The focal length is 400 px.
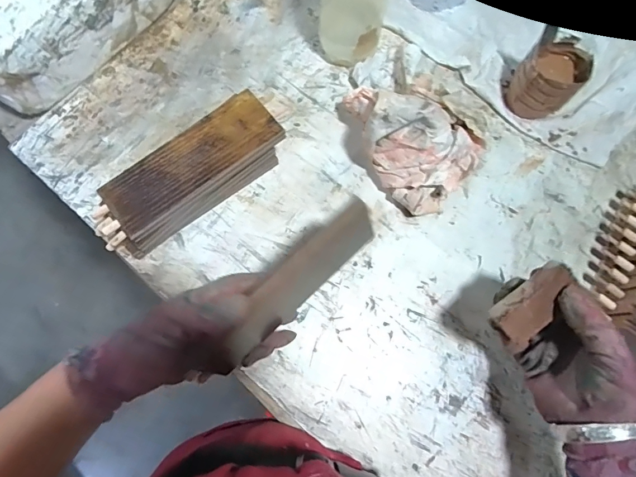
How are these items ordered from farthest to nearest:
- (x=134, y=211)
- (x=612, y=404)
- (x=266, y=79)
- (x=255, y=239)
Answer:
(x=266, y=79), (x=255, y=239), (x=134, y=211), (x=612, y=404)

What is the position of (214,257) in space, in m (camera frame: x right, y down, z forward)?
(-0.113, 0.021, 0.436)

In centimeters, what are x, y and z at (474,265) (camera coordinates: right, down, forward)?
(17.2, 2.9, 44.0)

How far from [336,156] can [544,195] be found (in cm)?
24.7

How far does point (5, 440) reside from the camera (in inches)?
10.31

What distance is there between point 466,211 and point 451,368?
175 mm

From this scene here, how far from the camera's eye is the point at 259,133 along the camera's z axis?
1.327ft

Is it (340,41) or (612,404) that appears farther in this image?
(340,41)

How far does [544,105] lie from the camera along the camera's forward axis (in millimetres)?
456

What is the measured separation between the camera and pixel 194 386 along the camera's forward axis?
4.237ft

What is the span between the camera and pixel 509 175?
0.47 metres

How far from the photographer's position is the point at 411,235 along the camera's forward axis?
0.45m

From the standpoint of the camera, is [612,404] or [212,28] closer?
[612,404]

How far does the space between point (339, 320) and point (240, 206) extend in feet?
0.55

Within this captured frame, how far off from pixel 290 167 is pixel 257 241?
9.5 cm

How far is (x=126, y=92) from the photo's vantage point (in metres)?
0.48

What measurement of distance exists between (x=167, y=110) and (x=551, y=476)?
1.863 ft

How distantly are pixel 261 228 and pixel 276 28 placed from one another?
267 millimetres

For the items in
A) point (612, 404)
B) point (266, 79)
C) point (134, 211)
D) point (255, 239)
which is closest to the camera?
point (612, 404)

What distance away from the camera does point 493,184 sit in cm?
46.7

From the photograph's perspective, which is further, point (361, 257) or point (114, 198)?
point (361, 257)

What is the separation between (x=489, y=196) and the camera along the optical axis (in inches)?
18.24

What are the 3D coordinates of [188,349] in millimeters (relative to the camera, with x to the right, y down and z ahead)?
(-99, 85, 306)
